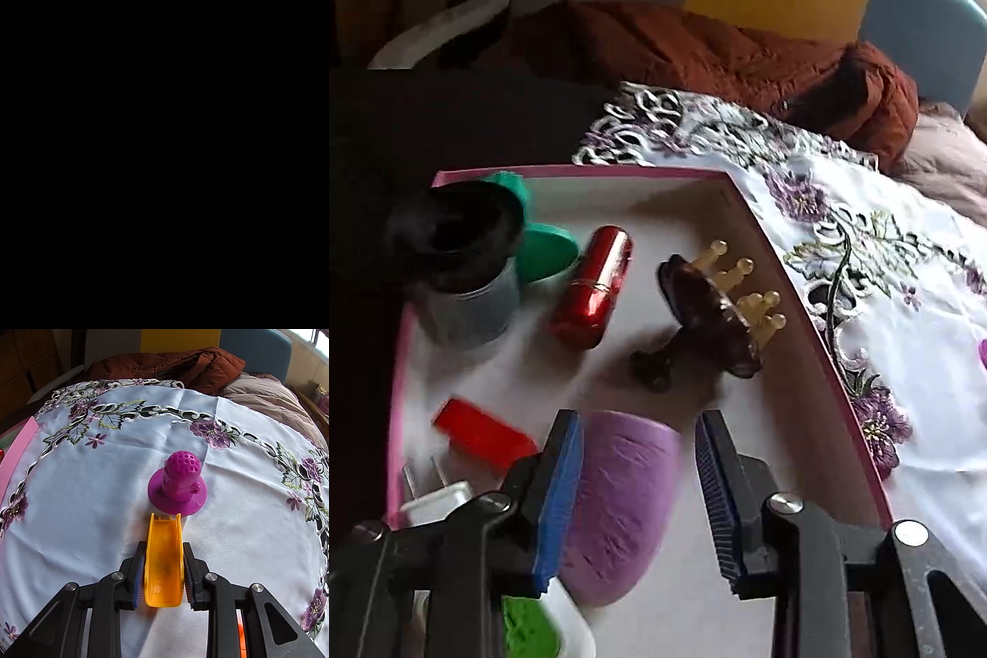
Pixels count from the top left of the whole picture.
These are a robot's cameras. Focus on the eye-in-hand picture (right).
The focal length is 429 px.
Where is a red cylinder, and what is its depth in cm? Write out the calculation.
Position in the image: (593, 286)
Edge pixels: (570, 277), (617, 298)
Apparent size = √((617 − 570)² + (298 − 277)²) = 51 px
Real size ≈ 2.5 cm
Depth = focal length × real size / apparent size = 429 × 2.5 / 51 = 21.0 cm
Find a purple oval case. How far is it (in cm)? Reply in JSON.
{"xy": [623, 507], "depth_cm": 12.1}
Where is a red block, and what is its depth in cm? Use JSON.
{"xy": [482, 435], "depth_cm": 13.9}
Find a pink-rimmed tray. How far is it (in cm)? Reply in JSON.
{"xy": [800, 309], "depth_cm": 20.9}
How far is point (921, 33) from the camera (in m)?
0.66
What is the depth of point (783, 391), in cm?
20.7
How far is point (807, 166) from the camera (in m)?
0.38
